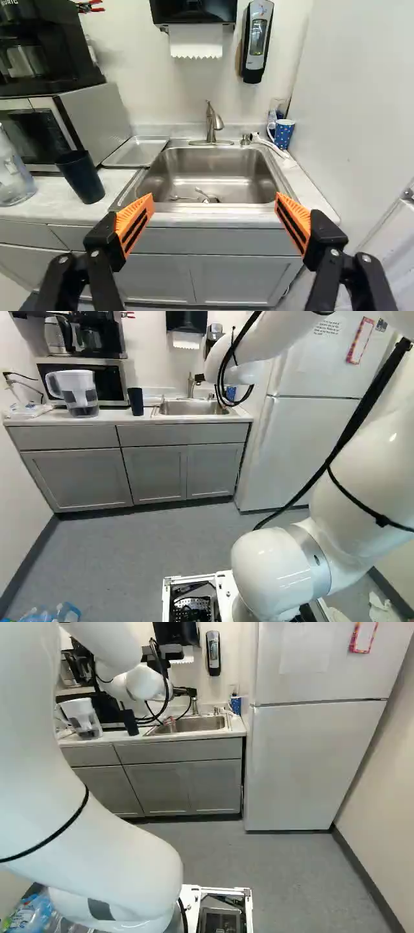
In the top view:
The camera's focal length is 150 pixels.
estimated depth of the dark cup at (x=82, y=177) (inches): 17.2
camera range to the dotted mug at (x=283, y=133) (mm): 715
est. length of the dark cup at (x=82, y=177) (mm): 175
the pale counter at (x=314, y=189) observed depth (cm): 53.6
